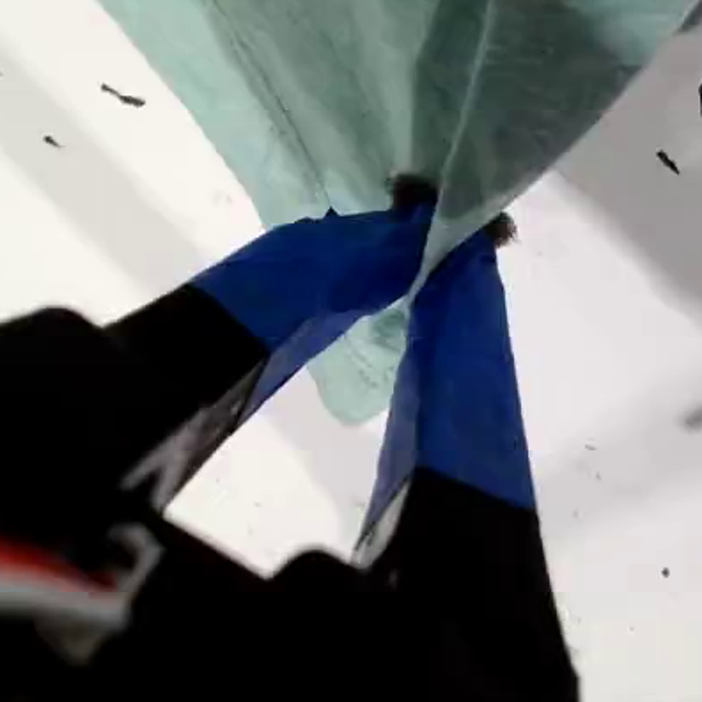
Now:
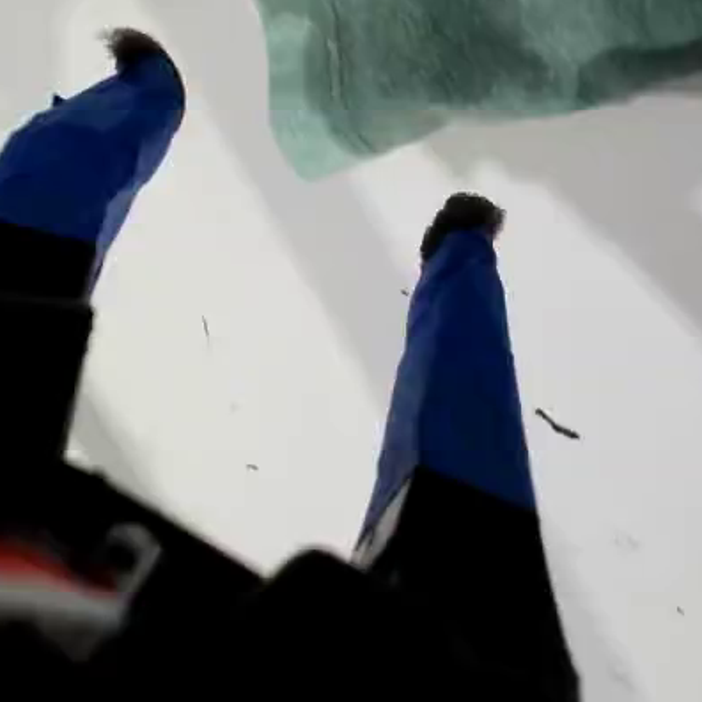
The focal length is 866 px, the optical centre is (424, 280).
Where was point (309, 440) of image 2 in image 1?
out of view
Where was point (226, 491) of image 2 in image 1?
out of view
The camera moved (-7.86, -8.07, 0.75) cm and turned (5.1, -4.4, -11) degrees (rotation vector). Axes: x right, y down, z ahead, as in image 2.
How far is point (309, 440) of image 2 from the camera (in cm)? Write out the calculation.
Same point in image 1: out of view, so can't triangulate
Depth ~ 25.3 cm
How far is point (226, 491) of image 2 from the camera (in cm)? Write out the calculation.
Same point in image 1: out of view, so can't triangulate
Depth ~ 29.6 cm
